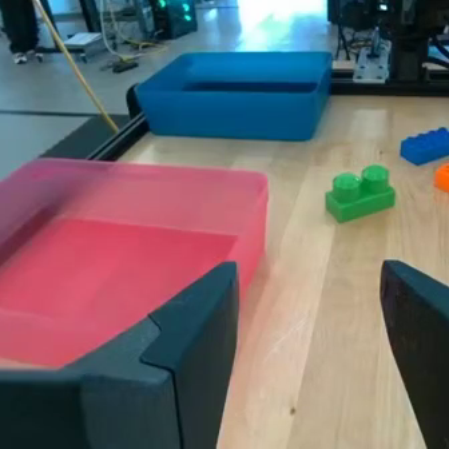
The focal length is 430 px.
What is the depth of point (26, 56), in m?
4.32
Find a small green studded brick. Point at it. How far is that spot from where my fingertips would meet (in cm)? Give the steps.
Where the fingertips would meet: pixel (310, 288), depth ~ 11.0 cm
Small green studded brick: pixel (361, 197), depth ~ 42.3 cm
Forward = object depth - fingertip depth = 42.3 - 11.0 = 31.3 cm
Right of the fingertips ~ 7.8 cm
Down from the fingertips ~ -3.4 cm
Straight-line distance = sqrt(forward**2 + right**2 + down**2) = sqrt(31.3**2 + 7.8**2 + (-3.4)**2) = 32.4 cm
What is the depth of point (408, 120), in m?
0.60
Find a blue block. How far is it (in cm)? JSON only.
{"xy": [432, 146], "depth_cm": 49.6}
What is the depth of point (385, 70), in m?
0.71
